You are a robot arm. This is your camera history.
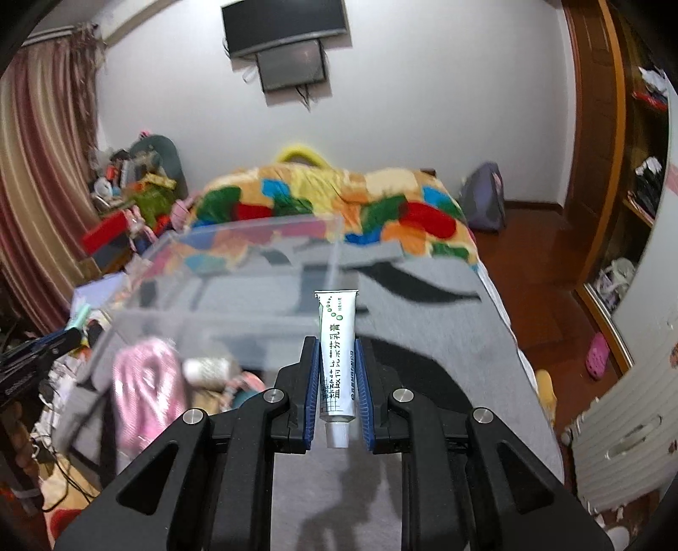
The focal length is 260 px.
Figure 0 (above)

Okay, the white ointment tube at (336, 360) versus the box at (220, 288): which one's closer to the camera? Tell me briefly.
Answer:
The closer one is the white ointment tube.
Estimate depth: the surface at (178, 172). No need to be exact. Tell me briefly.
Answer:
Around 1481 mm.
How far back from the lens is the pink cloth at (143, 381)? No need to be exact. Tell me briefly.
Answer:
That's 176 mm.
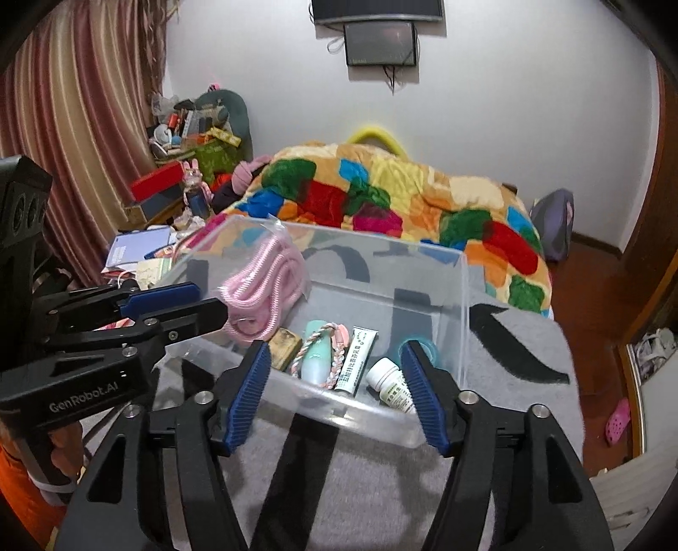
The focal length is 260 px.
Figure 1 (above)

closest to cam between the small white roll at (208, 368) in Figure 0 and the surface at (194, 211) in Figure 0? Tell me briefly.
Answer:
Closer: the small white roll at (208, 368) in Figure 0
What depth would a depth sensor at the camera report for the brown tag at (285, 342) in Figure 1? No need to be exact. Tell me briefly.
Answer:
Roughly 228 mm.
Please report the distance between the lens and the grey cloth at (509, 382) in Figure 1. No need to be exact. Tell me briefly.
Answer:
I'd say 186 mm.
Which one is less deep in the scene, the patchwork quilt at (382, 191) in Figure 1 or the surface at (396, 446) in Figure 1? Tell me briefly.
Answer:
The surface at (396, 446) in Figure 1, I think.
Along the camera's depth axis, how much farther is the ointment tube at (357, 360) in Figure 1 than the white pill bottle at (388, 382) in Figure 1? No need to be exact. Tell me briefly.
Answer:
Something like 30 mm.
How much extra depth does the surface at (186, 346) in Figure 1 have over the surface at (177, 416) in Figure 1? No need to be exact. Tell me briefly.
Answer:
Estimated 116 mm.
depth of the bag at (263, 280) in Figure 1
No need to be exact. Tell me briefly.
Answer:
Looks like 230 mm.
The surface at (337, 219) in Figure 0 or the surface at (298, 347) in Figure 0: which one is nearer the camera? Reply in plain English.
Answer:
The surface at (298, 347) in Figure 0, by the look of it.
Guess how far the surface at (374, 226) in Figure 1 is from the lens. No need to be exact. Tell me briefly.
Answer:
Close to 680 mm.
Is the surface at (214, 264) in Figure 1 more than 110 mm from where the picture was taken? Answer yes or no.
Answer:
Yes
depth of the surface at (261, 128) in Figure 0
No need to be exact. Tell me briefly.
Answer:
Maybe 1459 mm.
